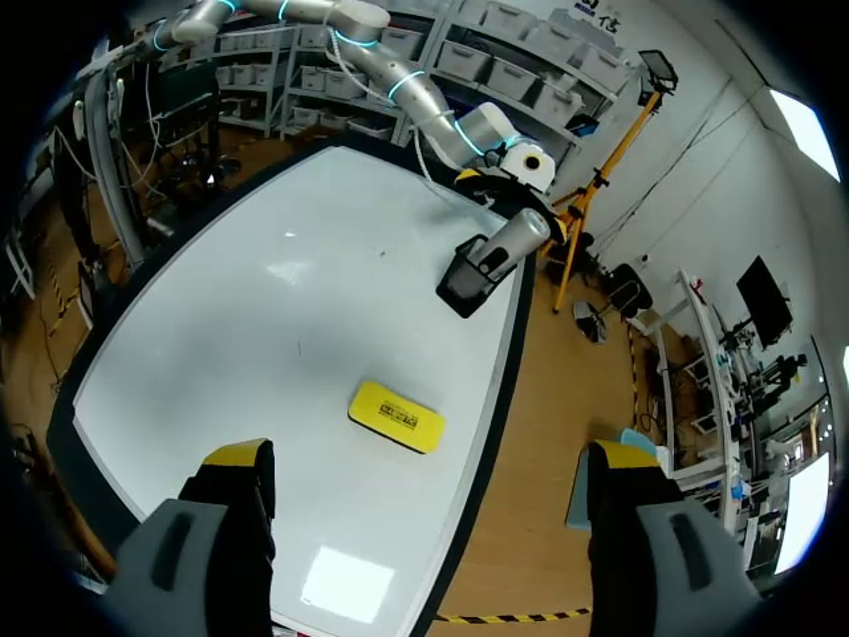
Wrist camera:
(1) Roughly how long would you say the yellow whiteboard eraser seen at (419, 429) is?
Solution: 11.1 cm
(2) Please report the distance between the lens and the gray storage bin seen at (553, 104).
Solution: 116.7 cm
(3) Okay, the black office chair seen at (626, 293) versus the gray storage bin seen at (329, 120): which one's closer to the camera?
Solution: The black office chair
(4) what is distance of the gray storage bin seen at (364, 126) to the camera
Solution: 165.4 cm
